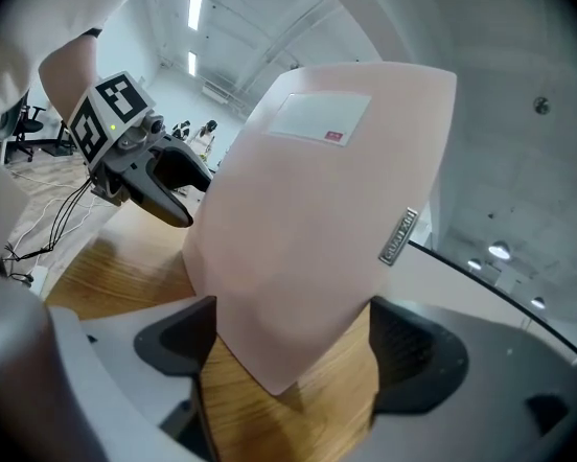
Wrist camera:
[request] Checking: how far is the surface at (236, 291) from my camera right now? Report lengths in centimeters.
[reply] 13.1
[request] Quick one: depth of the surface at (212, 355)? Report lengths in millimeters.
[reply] 117
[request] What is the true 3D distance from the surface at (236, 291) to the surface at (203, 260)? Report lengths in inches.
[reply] 2.6
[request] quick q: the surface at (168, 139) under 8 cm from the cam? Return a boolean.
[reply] false
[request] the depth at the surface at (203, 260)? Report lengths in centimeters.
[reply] 16.8
